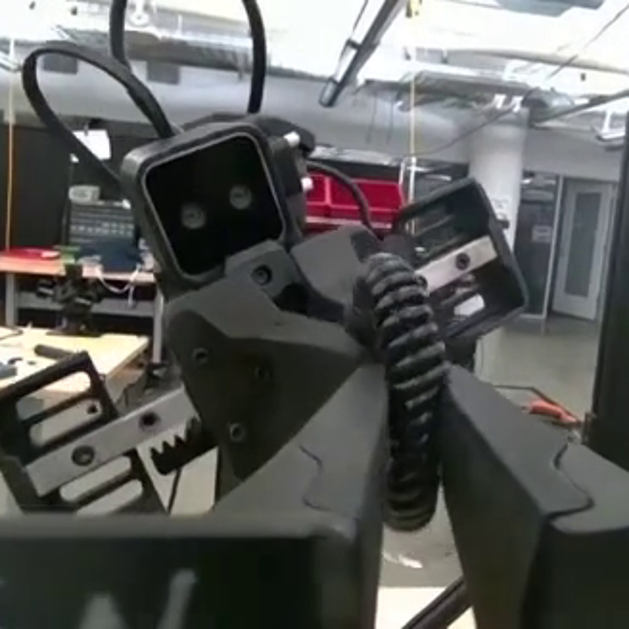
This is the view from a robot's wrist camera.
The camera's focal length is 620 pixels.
The horizontal offset in the image from the tool tip to the black spring keychain located at 399,390 is 0.3 cm left.
In the wrist view, the vertical jog that puts the tool tip in line with the black spring keychain located at 399,390 is 0.7 cm up.
